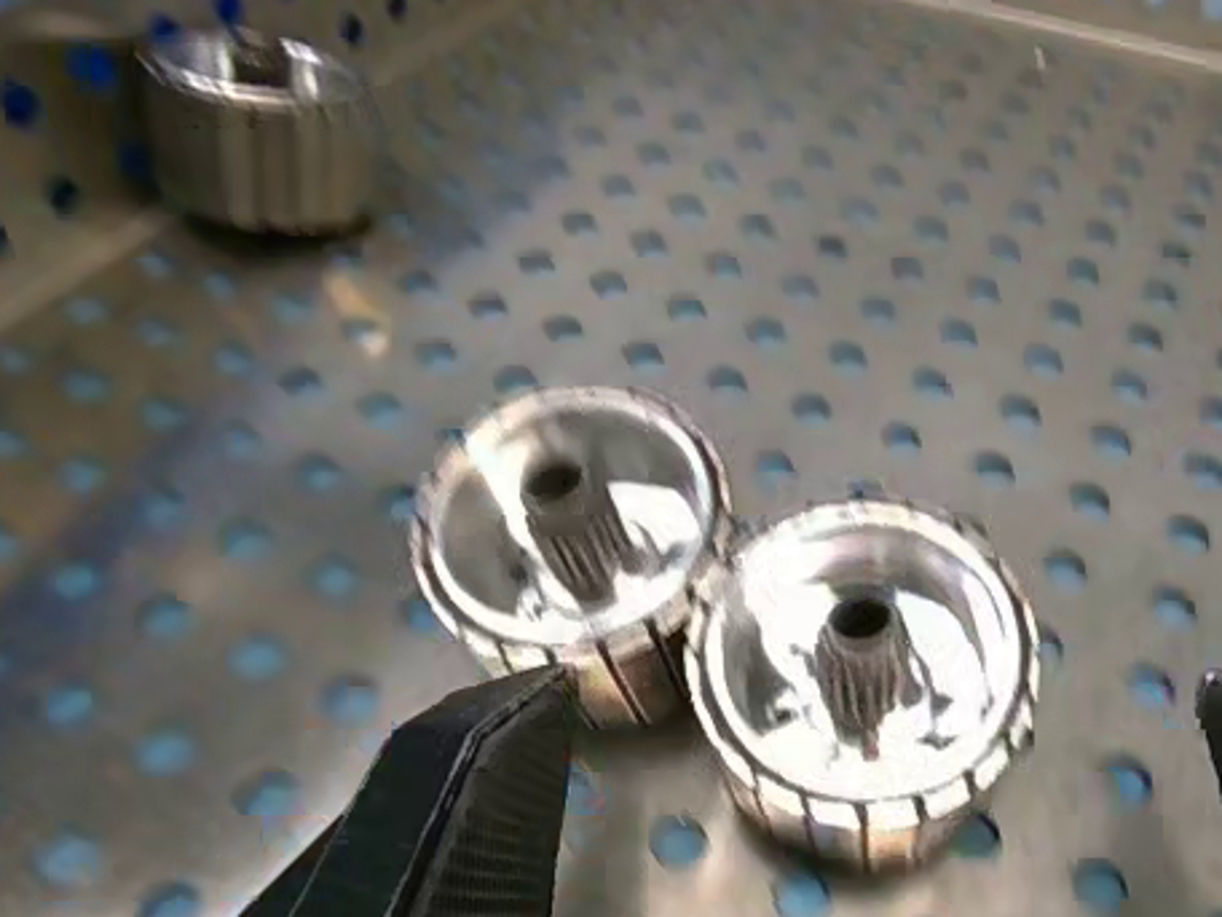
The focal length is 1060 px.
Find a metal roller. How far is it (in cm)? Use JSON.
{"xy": [261, 124], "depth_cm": 17.3}
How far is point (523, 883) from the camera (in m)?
0.090
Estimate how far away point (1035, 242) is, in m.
0.203
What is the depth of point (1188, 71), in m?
0.258
